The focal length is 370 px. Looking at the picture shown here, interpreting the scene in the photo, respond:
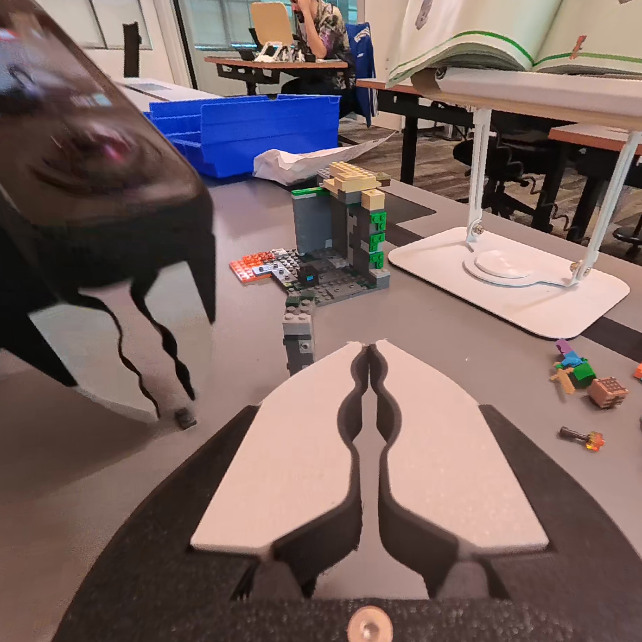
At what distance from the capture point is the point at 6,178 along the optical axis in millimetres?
98

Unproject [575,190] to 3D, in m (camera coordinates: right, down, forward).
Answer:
(2.176, -1.089, 3.071)

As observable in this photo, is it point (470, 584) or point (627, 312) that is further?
point (627, 312)

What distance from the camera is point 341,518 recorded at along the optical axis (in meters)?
0.065

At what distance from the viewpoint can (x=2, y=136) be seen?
0.346ft

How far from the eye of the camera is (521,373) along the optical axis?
266mm

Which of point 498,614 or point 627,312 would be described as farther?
point 627,312

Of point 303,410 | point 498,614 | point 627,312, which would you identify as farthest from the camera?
point 627,312

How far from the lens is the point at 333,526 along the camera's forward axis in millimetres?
64

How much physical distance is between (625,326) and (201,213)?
1.211 ft

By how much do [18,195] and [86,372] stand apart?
0.392 ft

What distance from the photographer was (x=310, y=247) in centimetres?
44.1

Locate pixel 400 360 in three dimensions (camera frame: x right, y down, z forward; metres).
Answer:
(0.025, 0.013, 0.110)

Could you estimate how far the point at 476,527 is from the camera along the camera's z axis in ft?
0.193

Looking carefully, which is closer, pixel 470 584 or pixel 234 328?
pixel 470 584

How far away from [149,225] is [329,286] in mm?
289

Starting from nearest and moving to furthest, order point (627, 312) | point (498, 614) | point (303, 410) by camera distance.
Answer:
point (498, 614) < point (303, 410) < point (627, 312)

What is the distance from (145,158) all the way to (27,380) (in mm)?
263

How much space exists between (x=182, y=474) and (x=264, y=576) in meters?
0.030

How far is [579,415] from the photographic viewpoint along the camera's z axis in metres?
0.227

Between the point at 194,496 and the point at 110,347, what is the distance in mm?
146

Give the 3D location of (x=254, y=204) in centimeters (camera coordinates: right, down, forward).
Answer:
(-9.4, -17.0, 61.7)

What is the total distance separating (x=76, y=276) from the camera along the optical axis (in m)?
0.102
